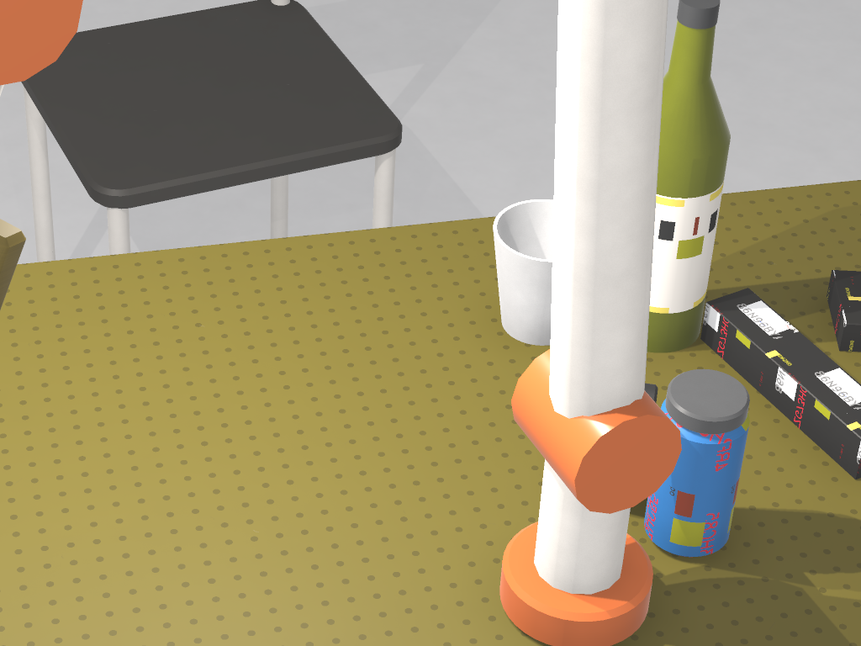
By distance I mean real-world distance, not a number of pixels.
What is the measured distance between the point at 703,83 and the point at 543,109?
222.2cm

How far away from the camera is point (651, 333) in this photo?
169.7 cm

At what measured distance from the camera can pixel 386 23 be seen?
4.020 metres

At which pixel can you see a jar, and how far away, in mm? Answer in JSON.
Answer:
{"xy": [702, 463], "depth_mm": 1457}

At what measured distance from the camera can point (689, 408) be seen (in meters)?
1.444

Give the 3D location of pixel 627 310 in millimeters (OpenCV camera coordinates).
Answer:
(120, -7, 1288)

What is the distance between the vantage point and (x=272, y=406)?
1.630 m

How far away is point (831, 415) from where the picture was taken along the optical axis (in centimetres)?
159.7

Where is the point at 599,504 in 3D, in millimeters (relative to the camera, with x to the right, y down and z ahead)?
(109, 117, 1361)

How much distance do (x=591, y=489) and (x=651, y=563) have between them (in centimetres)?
14.0

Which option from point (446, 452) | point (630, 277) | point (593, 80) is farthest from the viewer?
point (446, 452)

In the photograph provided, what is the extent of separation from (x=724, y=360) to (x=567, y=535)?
35.0 cm

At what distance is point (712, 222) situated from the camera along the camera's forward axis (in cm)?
165.0

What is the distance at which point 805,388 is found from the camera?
5.308 ft

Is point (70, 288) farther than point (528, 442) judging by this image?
Yes

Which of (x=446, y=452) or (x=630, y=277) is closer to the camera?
(x=630, y=277)

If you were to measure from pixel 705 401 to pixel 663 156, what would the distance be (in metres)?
0.233

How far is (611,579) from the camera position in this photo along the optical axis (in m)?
1.436
